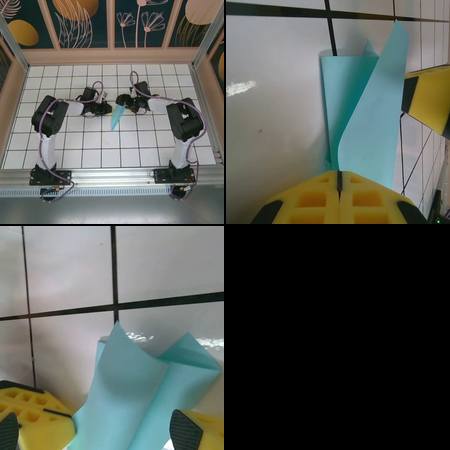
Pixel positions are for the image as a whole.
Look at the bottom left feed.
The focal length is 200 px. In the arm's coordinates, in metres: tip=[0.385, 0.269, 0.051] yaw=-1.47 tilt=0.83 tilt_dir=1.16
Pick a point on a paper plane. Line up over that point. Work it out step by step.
Paper plane: pixel (141, 391)
Going straight down, the gripper lands at: (130, 403)
Error right in the picture ≈ 0.006 m
Error up in the picture ≈ 0.007 m
Picture right, in the arm's axes = (cos(yaw), sin(yaw)) = (cos(-1.47), sin(-1.47)) = (0.101, -0.995)
Picture up, in the arm's axes = (-sin(yaw), cos(yaw)) = (0.995, 0.101)
Move = error right × picture right + error up × picture up = 0.006 × (0.101, -0.995) + 0.007 × (0.995, 0.101) = (0.008, -0.005) m
Goal = tip + move = (0.385, 0.269) + (0.008, -0.005) = (0.393, 0.264) m
Length of the move = √(0.008² + (-0.005)²) = 0.009 m
Lined up already (within 0.02 m)? 0.009 < 0.02, so yes
